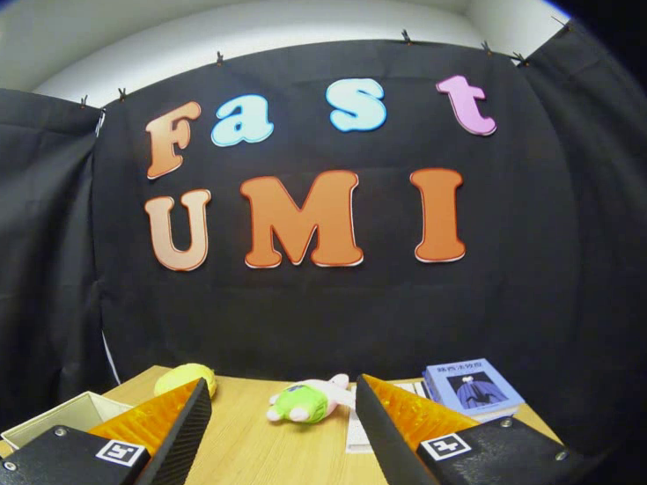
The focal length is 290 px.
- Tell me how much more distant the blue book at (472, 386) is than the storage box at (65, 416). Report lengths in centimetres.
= 22.1
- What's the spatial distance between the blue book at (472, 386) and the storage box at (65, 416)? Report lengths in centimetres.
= 80.1
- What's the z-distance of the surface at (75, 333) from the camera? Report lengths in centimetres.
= 74.9
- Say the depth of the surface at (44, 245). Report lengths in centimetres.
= 72.0
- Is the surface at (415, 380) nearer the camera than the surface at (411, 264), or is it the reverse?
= surface at (415, 380)
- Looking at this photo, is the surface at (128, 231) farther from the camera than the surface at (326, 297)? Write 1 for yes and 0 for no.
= 1
